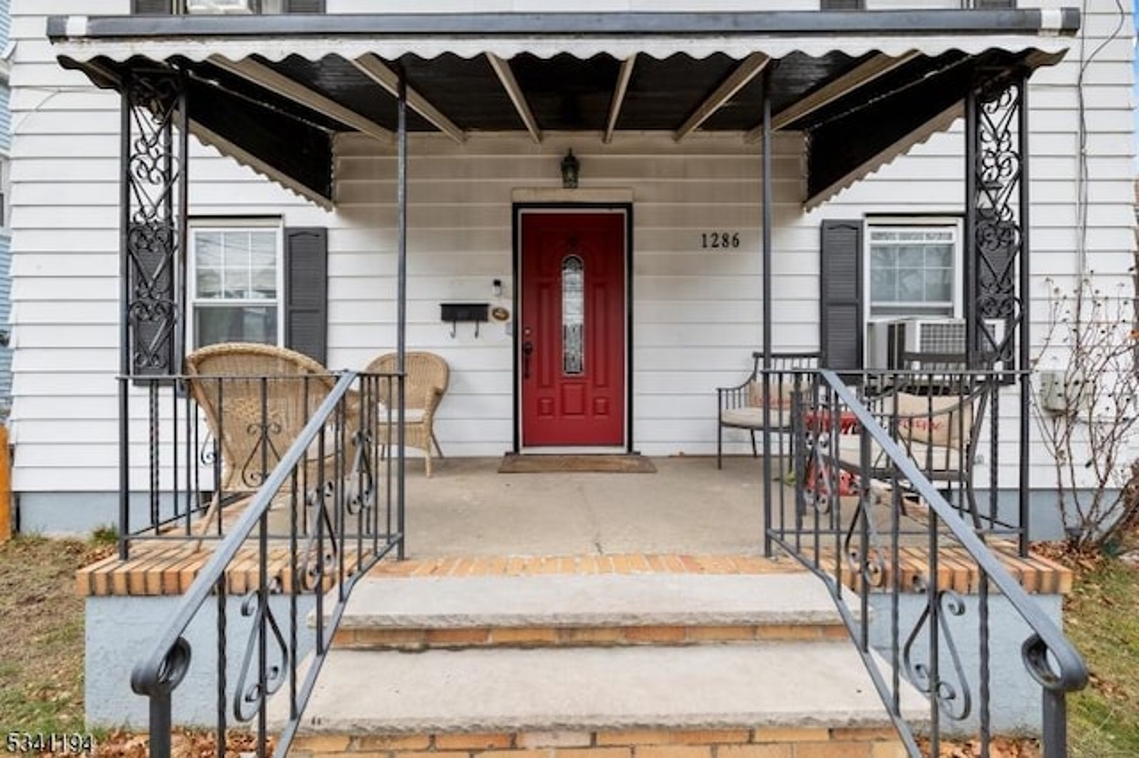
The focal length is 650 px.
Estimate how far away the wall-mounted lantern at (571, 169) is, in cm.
524.6
